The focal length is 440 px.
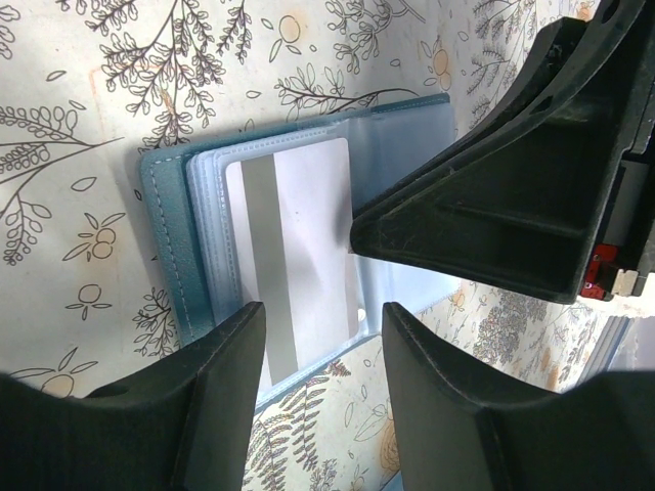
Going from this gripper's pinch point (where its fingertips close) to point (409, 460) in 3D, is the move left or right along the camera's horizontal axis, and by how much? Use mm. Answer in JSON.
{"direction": "right", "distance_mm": 20}

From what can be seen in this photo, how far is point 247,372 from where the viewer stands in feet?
0.38

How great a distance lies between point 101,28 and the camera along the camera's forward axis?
0.377 ft

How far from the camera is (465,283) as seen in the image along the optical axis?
0.27 meters

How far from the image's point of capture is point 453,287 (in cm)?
24.4

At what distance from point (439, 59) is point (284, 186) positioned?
0.12 metres

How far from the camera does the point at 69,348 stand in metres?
0.12

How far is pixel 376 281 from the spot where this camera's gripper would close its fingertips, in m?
0.05

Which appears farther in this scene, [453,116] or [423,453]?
[453,116]

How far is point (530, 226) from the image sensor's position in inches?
5.84

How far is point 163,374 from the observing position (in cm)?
8.3

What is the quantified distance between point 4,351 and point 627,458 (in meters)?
0.13

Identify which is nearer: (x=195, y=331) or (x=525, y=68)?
(x=195, y=331)

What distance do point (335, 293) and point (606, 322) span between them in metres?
0.49

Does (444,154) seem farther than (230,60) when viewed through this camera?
Yes

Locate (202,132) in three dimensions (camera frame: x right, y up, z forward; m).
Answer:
(-0.039, 0.035, 0.138)

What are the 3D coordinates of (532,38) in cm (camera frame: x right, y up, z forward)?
(13.0, 13.2, 27.8)

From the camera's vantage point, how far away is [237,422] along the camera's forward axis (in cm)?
10.3

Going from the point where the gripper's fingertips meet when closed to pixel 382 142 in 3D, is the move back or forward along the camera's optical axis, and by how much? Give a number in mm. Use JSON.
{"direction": "forward", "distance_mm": 37}

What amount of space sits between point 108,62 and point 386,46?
0.12 metres

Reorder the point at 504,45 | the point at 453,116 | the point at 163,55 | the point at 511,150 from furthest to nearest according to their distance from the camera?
the point at 504,45 → the point at 453,116 → the point at 511,150 → the point at 163,55

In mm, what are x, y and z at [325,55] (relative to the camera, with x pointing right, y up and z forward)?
(-1, 72, 167)

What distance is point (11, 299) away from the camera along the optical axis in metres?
0.11

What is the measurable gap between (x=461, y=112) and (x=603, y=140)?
107 mm

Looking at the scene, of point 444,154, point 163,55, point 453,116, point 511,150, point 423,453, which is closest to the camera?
point 423,453

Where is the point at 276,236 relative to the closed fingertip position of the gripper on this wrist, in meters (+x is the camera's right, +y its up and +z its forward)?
(-0.016, 0.023, 0.003)

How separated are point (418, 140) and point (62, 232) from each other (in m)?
0.15
